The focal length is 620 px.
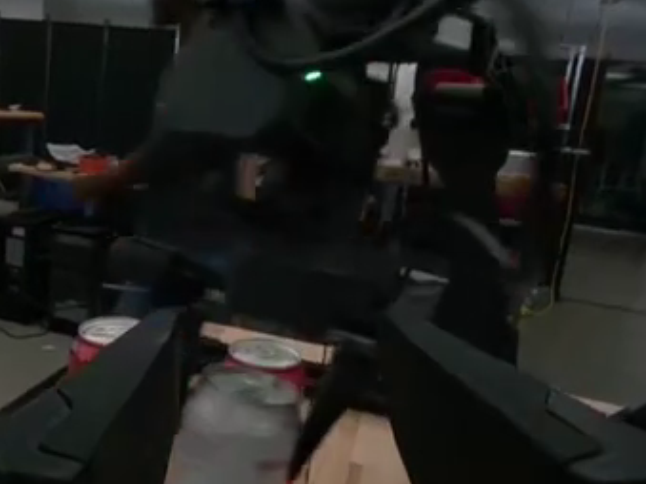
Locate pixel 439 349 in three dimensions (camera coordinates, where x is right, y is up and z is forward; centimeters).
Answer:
(1.6, -1.5, 9.1)

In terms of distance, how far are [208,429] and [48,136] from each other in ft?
15.347

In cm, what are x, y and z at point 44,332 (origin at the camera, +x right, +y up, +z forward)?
(-135.1, -44.3, 284.1)

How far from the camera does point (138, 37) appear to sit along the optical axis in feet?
14.433

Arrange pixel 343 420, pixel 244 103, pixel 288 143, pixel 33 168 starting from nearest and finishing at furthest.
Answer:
pixel 244 103
pixel 288 143
pixel 343 420
pixel 33 168

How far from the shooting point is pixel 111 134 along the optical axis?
4.433 metres

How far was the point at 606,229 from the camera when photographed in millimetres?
5551

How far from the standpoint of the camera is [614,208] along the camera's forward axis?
5.498m

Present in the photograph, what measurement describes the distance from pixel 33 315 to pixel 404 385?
3170 mm

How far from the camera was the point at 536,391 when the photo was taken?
79 millimetres

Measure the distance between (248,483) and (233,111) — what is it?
7.15 inches

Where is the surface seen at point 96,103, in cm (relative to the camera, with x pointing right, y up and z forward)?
(-170.2, 103.9, 442.8)

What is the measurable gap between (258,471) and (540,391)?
0.253 m

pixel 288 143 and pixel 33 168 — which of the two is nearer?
pixel 288 143

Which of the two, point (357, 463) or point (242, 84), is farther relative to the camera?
point (357, 463)

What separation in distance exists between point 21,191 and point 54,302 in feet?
2.412

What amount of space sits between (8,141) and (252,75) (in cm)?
432.7

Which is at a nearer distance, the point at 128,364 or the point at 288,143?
the point at 128,364

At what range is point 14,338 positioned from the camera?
2.736m

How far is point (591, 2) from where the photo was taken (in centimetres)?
519.9

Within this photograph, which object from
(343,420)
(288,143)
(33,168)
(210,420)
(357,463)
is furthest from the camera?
(33,168)

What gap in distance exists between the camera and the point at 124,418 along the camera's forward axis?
67mm

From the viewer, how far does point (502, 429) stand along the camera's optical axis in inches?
2.84
